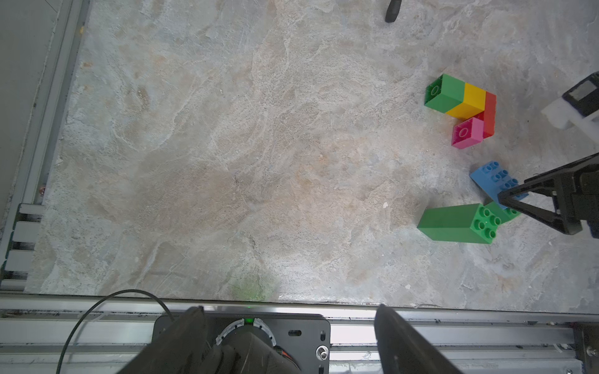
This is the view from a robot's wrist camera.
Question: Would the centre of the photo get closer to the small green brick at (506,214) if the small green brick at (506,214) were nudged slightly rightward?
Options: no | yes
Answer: no

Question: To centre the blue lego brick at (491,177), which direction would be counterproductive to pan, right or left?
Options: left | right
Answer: left

